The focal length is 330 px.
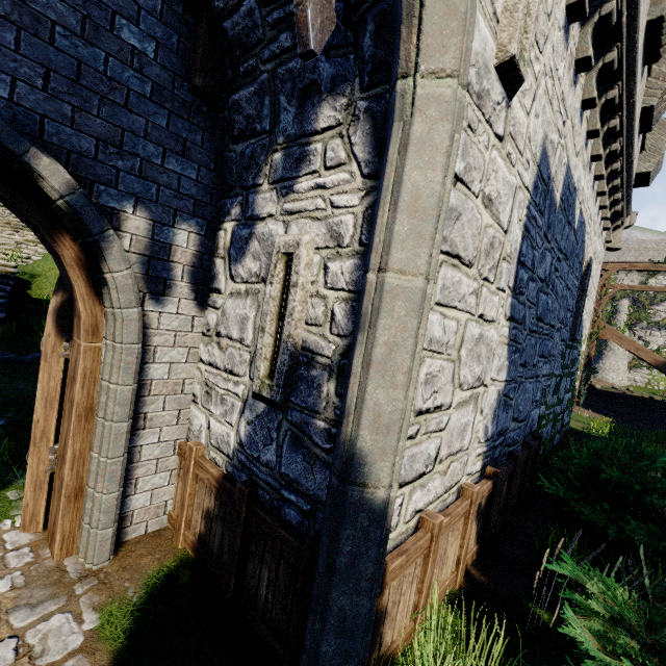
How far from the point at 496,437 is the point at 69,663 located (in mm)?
5159

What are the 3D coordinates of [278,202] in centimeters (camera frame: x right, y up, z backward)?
(-52, 125, -318)

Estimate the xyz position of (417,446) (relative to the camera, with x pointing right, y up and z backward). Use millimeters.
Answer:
(740, -994, -2904)

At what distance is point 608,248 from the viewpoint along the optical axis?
12695 millimetres

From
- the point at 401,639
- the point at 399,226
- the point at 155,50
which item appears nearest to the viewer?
the point at 399,226

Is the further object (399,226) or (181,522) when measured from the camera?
(181,522)

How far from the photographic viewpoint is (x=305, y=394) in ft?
9.00

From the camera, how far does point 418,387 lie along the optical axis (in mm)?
2742

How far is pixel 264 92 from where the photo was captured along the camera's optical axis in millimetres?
3166

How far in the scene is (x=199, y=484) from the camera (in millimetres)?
3635

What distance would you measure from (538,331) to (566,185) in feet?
8.60

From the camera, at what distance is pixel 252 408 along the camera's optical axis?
3.20 meters

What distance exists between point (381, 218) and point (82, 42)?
304 centimetres

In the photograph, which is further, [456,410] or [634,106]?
[634,106]

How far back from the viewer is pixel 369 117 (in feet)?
8.07

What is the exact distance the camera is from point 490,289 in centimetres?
368

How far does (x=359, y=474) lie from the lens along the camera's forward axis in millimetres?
2086

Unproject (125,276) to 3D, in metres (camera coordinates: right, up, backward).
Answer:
(-1.90, 0.52, -3.05)

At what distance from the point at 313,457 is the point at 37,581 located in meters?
2.86

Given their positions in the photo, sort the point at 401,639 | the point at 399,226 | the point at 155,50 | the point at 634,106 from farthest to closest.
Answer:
the point at 634,106
the point at 155,50
the point at 401,639
the point at 399,226

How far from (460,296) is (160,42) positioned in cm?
375

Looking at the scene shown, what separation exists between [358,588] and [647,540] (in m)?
4.65

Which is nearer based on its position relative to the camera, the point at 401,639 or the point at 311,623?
the point at 311,623
